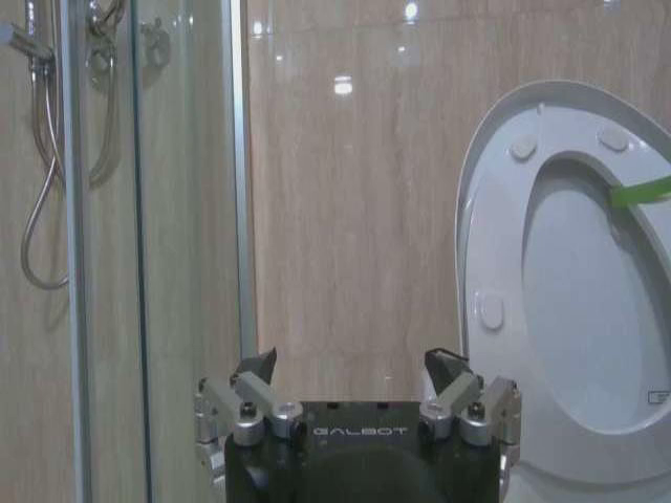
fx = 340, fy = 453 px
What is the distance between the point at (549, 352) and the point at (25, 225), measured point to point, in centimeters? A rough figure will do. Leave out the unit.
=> 120
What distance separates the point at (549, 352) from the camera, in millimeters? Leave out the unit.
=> 514
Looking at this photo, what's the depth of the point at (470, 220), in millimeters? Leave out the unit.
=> 516
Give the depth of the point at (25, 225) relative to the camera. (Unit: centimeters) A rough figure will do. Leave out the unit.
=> 88
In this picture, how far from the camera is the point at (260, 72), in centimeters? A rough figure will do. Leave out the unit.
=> 84
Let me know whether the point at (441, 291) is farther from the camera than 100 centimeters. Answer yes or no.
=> no
